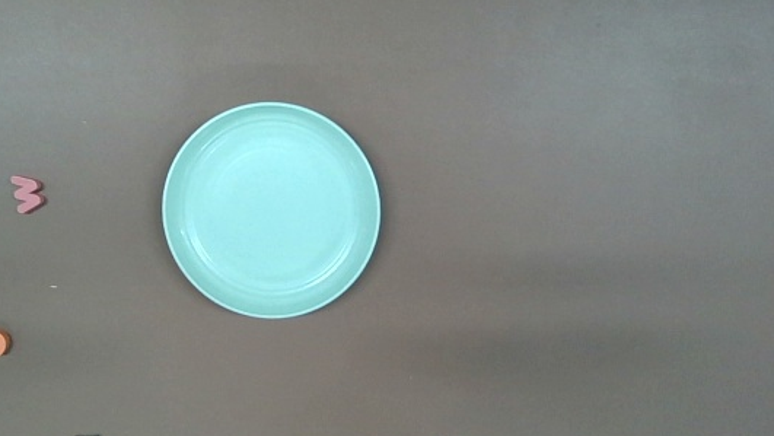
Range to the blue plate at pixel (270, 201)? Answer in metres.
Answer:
0.531
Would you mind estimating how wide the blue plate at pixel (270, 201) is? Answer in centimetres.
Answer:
19.7
